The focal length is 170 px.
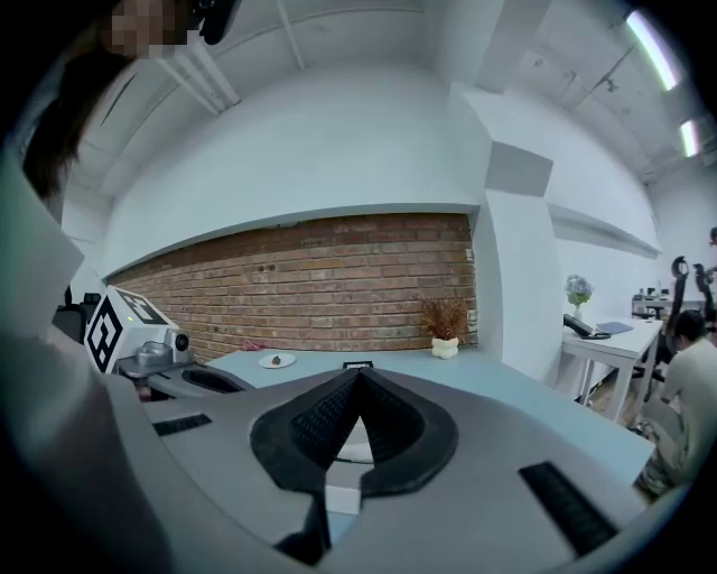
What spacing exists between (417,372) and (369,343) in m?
0.303

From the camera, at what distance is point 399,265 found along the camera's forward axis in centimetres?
80.5

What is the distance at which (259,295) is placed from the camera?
0.856 meters

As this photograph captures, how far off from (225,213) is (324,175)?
0.600 m

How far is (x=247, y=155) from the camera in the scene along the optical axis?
778 mm

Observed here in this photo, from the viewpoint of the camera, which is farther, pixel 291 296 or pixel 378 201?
pixel 291 296

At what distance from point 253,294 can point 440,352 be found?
0.984 metres

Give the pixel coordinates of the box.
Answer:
[343, 493]

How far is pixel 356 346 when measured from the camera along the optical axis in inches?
31.39

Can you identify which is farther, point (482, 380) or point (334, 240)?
point (334, 240)

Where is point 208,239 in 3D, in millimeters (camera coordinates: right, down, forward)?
(-984, -299, 856)

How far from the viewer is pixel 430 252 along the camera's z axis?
79.5 centimetres

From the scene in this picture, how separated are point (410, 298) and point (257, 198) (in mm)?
937

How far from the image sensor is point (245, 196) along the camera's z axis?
75.5 centimetres

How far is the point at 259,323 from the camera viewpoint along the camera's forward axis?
2.773ft

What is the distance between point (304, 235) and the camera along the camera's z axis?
2.796 feet

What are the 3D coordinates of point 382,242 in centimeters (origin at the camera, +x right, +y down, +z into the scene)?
(10.5, -21.2, 81.7)

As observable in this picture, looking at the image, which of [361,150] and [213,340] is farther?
[213,340]
